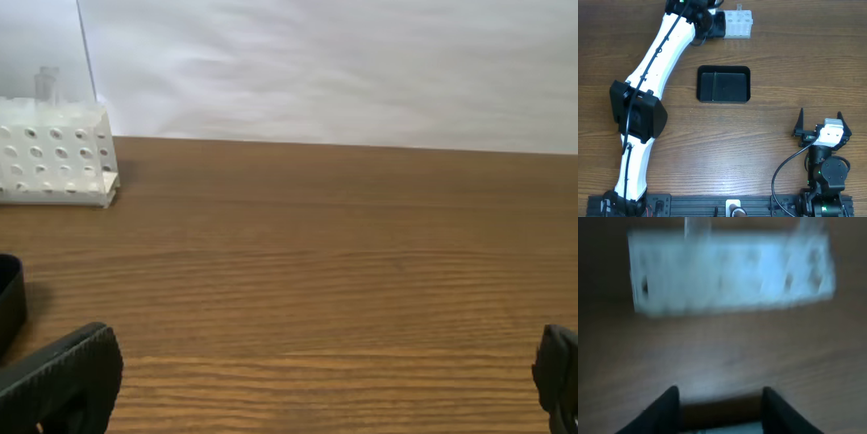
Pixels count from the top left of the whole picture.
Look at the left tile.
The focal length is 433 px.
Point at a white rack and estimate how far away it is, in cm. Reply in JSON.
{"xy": [13, 155], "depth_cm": 41.3}
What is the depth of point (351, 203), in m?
0.51
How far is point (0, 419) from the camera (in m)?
0.07
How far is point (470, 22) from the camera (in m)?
0.56
